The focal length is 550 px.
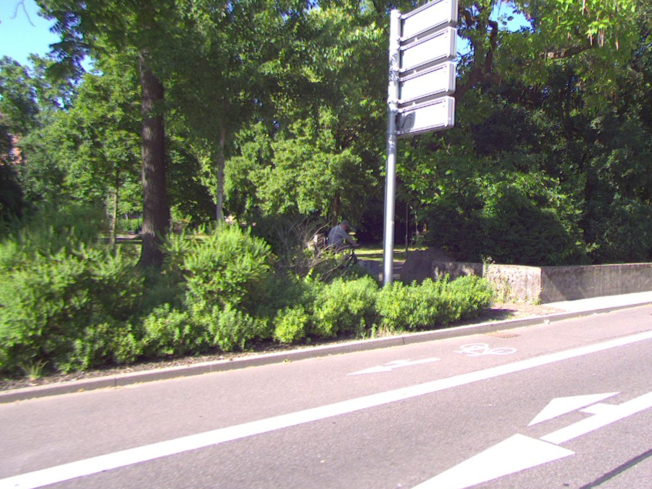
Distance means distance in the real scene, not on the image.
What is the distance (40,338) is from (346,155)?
20.0 meters

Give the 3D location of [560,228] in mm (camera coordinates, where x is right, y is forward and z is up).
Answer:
(5922, 13433, 391)

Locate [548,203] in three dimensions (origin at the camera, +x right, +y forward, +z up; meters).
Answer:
(5.83, 13.94, 1.02)

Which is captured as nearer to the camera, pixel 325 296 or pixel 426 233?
pixel 325 296

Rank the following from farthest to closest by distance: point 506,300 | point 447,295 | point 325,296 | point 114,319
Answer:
point 506,300, point 447,295, point 325,296, point 114,319

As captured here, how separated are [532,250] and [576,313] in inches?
106

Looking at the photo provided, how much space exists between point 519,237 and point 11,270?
424 inches

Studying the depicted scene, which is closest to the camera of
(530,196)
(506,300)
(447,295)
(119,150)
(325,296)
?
(325,296)

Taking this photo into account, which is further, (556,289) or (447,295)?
(556,289)

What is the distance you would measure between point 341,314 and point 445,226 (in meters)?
6.63

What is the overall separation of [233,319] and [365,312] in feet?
7.88

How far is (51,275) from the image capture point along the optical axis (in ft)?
19.7

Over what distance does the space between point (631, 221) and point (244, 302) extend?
47.9 ft

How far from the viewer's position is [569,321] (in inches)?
392

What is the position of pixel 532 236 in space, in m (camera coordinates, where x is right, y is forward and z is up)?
(5.14, 13.24, 0.19)

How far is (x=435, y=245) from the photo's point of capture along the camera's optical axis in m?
14.1

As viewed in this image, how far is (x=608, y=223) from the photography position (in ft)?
54.9

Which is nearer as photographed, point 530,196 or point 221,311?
point 221,311

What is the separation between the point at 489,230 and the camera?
13.2 m

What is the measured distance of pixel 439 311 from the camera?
882 centimetres

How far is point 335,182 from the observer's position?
26.0 metres

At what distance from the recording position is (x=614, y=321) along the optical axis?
9937 millimetres

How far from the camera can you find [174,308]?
22.3ft
